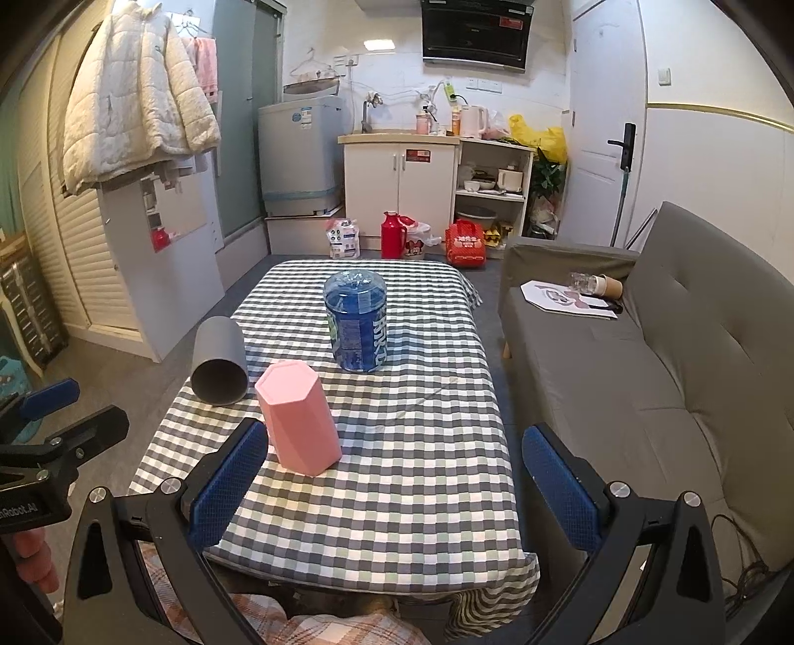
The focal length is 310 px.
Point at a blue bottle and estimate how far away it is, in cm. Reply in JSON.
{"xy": [354, 294], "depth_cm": 32.1}
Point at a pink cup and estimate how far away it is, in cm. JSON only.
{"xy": [301, 428], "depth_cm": 22.7}
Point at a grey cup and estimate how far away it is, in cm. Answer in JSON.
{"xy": [219, 372], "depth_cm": 34.9}
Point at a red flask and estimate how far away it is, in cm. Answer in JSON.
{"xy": [392, 231], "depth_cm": 162.1}
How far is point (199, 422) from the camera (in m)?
0.294
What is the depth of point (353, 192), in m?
1.842
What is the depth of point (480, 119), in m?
1.569
